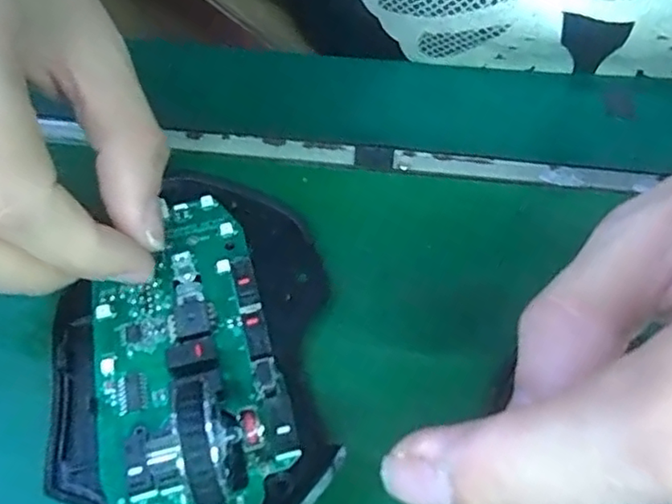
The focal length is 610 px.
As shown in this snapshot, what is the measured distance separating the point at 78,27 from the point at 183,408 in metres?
0.102

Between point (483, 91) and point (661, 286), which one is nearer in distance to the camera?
point (661, 286)

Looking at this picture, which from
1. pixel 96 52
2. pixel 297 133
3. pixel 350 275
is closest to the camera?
pixel 96 52

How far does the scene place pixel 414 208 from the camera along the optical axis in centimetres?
20.6

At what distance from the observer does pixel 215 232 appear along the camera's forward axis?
0.609ft

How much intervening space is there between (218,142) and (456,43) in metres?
0.094

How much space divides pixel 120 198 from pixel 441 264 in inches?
3.77

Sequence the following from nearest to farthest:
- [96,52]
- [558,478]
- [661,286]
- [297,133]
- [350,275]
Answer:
[558,478] < [661,286] < [96,52] < [350,275] < [297,133]

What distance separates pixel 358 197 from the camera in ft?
0.676

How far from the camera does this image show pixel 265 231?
0.630ft

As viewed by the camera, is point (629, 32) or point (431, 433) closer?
point (431, 433)

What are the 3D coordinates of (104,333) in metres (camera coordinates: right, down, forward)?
(-0.062, 0.022, 0.166)

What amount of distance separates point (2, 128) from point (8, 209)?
0.67 inches

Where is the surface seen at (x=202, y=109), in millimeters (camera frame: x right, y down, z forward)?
(-48, -51, 219)

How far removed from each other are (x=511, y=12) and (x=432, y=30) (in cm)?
3.0

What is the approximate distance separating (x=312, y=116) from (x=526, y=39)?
7.9cm

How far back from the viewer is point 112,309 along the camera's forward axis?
170 mm

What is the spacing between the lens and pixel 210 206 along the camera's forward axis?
192 mm

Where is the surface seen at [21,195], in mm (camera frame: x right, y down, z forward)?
(-67, -12, 130)

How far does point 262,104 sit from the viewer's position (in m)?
0.222

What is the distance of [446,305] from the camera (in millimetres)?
178

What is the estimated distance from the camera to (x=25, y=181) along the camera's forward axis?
0.131m
